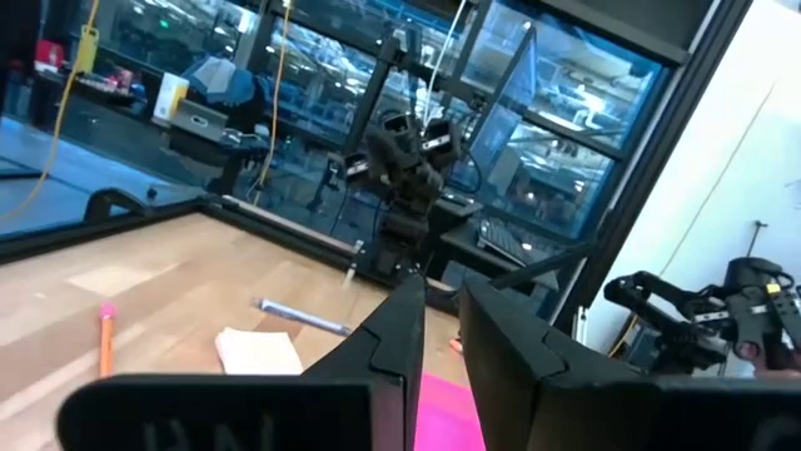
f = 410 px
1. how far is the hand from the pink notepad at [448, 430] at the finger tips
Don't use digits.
thirty-eight centimetres
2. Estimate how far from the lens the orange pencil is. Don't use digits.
thirty-nine centimetres
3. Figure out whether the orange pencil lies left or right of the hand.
left
